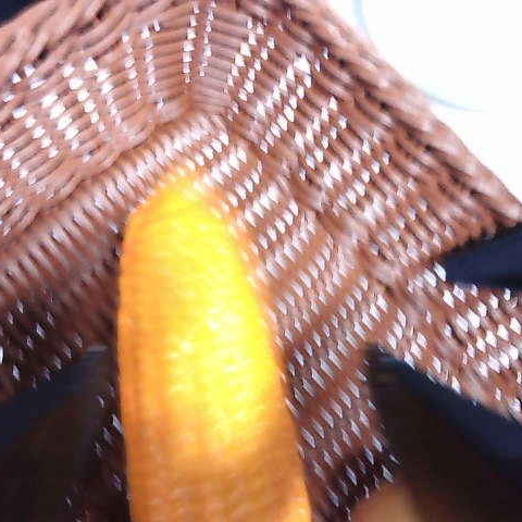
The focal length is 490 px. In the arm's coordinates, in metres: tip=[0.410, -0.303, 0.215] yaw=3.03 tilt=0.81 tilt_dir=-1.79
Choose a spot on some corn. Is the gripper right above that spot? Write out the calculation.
Corn: at (203, 369)
Where the gripper would land: (237, 361)
Offset right in the image ≈ -0.009 m
Offset up in the image ≈ -0.003 m
Image right, in the arm's axes = (cos(yaw), sin(yaw)) = (cos(3.03), sin(3.03)) = (-0.994, 0.111)
Image up, in the arm's axes = (-sin(yaw), cos(yaw)) = (-0.111, -0.994)
Move = offset right × image right + offset up × image up = -0.009 × (-0.994, 0.111) + (-0.003) × (-0.111, -0.994) = (0.009, 0.002) m
Target = tip + move = (0.410, -0.303) + (0.009, 0.002) = (0.419, -0.301) m
Length of the move = √(0.009² + 0.002²) = 0.009 m
Lined up (within 0.02 m)? 0.009 < 0.02, so yes
